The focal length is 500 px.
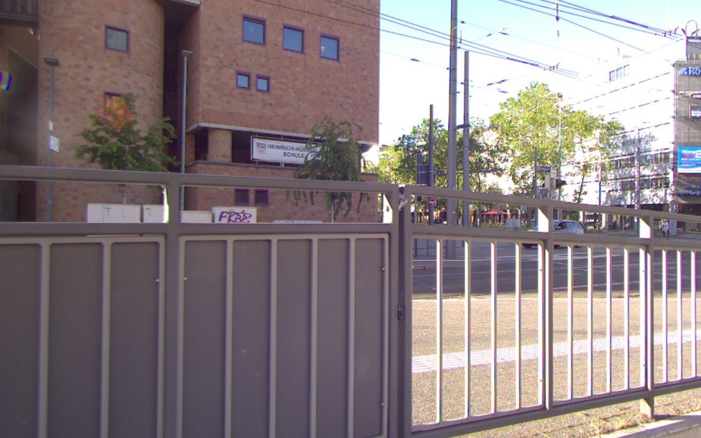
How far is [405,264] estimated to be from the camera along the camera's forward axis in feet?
45.2

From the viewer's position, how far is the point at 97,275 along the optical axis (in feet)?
33.5

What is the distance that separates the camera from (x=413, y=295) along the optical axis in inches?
345

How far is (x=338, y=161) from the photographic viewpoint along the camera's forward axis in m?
26.3

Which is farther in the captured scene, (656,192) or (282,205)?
(656,192)

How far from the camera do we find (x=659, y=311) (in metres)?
5.57

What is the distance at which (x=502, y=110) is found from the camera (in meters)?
72.7

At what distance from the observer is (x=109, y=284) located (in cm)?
1001

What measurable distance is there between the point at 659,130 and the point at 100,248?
72.5 m

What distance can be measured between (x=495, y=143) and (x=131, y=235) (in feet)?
179

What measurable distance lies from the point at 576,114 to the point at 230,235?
186 ft

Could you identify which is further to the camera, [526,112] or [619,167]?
[619,167]

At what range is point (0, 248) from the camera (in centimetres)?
1208

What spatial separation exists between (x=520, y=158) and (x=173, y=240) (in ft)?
195

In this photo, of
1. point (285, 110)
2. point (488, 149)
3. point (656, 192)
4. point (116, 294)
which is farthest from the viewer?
point (656, 192)

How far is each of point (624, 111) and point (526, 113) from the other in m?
19.4

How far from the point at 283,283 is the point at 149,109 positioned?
22.1 metres

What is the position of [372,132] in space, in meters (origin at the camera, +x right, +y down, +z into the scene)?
(1.53, -5.78, 34.88)

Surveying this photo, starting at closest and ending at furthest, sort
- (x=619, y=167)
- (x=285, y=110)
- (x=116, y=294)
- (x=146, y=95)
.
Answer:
(x=116, y=294) < (x=146, y=95) < (x=285, y=110) < (x=619, y=167)

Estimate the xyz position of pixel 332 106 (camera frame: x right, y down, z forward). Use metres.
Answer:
(-1.15, -7.14, 33.29)

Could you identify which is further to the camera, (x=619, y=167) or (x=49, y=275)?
(x=619, y=167)

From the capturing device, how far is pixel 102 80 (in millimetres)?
26633

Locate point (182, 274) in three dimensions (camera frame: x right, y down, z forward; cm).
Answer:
(-350, 111, 1089)
